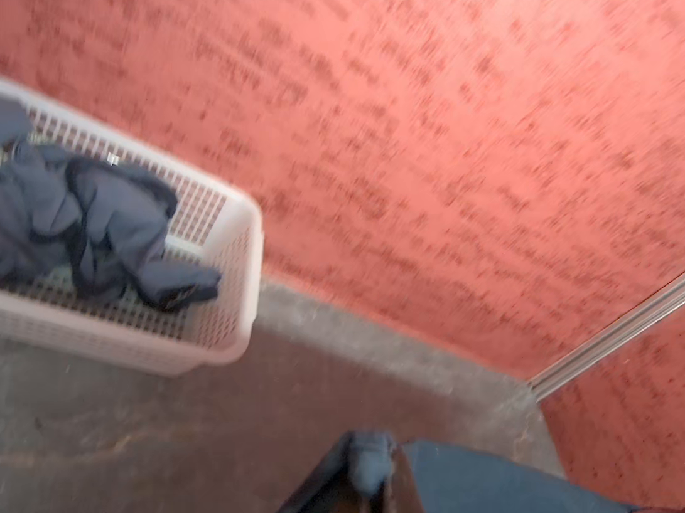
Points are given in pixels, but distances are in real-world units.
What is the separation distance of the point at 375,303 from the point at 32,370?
1.661ft

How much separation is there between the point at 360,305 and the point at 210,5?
502mm

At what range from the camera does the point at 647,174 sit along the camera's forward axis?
0.628 m

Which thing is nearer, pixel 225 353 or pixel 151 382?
pixel 225 353

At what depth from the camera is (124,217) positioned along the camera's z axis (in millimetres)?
496

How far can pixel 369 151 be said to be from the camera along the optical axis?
23.06 inches

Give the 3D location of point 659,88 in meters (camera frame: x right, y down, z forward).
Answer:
(0.434, -0.215, 0.534)

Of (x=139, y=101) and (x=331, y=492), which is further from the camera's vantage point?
(x=139, y=101)

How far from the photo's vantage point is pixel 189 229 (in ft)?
2.067

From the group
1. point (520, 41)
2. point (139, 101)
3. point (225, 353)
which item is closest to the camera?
point (225, 353)

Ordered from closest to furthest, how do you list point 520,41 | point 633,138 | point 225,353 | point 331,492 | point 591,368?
point 331,492, point 225,353, point 520,41, point 633,138, point 591,368

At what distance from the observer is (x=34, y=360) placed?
452 mm

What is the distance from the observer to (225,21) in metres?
0.475

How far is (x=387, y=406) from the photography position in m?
0.678

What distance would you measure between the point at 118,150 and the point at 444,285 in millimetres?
547

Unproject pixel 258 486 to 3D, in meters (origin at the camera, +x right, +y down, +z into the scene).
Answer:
(-0.091, 0.239, 0.495)

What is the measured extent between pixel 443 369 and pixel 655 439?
0.422m

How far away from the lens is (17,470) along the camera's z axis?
39.4 centimetres

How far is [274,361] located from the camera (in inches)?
24.06

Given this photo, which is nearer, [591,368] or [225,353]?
[225,353]

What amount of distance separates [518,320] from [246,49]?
686 millimetres

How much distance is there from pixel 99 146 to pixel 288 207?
0.819 ft

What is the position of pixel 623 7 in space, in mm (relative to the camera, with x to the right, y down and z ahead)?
(337, -279, 466)
